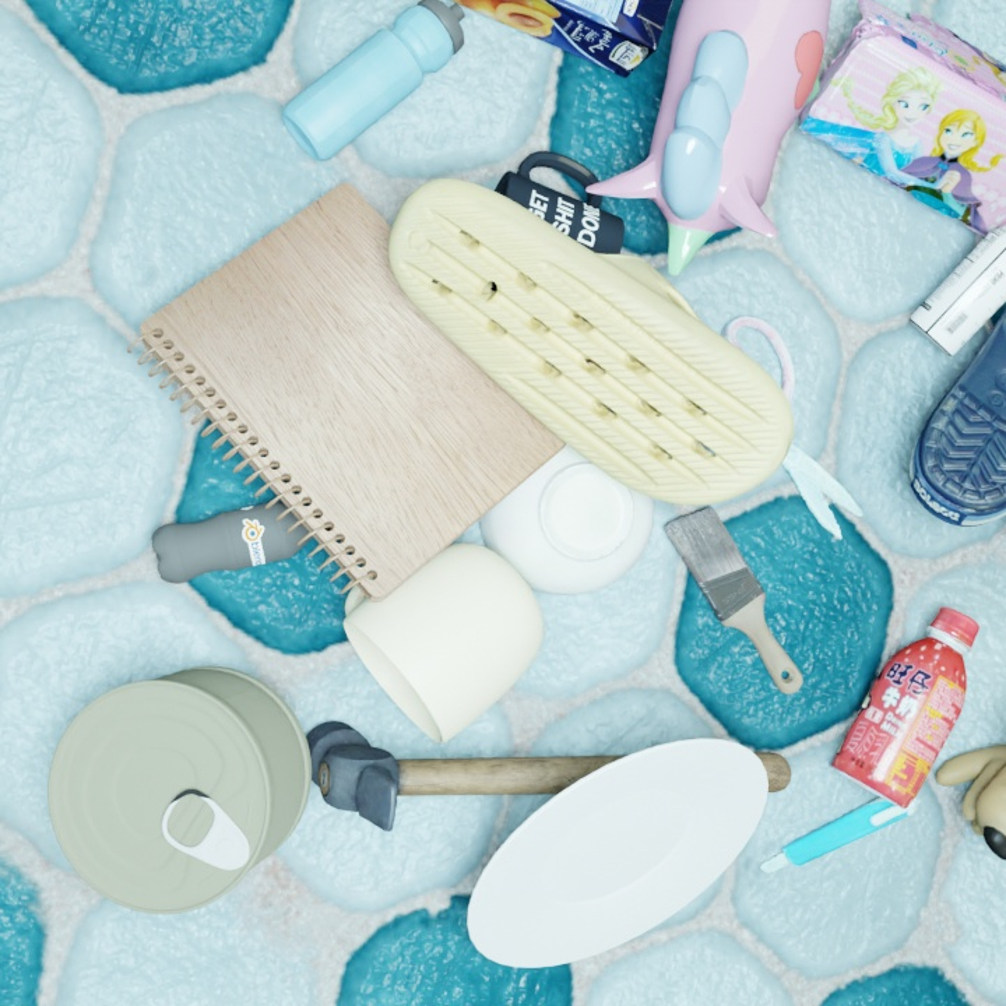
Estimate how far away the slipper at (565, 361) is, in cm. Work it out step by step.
Opposite edges: (414, 190), (752, 491)
Real size across the view ≈ 26.7 cm
Size in pixels = √((752 − 414)² + (491 − 190)²) = 453 px
Focal length ≈ 1280 px
Distance = focal length × real size / size in pixels = 1280 × 26.7 / 453 = 75.4 cm
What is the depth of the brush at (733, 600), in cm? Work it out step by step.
Opposite edges: (685, 513), (794, 693)
Real size across the view ≈ 14.4 cm
Size in pixels = √((794 − 685)² + (693 − 513)²) = 210 px
Distance = focal length × real size / size in pixels = 1280 × 14.4 / 210 = 87.8 cm
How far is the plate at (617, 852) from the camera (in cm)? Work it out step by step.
Opposite edges: (475, 947), (760, 758)
Real size across the view ≈ 21.3 cm
Size in pixels = √((760 − 475)² + (947 − 758)²) = 342 px
Distance = focal length × real size / size in pixels = 1280 × 21.3 / 342 = 79.7 cm
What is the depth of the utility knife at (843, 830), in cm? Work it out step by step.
Opposite edges: (761, 870), (896, 805)
Real size across the view ≈ 10.5 cm
Size in pixels = √((896 − 761)² + (870 − 805)²) = 150 px
Distance = focal length × real size / size in pixels = 1280 × 10.5 / 150 = 89.6 cm
